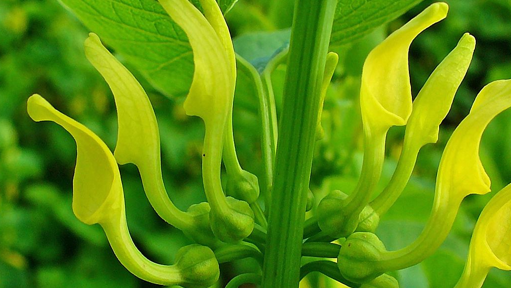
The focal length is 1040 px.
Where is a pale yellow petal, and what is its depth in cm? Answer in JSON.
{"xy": [205, 57], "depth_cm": 11.3}
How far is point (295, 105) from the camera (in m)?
0.11
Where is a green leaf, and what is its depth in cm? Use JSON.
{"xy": [383, 2], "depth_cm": 13.6}
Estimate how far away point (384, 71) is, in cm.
12.1
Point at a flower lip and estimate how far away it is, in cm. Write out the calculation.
Position in the image: (88, 164)
Opposite edges: (37, 94), (109, 208)
Span in the image = √((109 - 37)² + (208 - 94)²) = 135 px
True span ≈ 1.5 cm
Distance = focal length · true span / span in the image = 1040 · 1.5 / 135 = 11.6 cm
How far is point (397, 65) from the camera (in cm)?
12.1
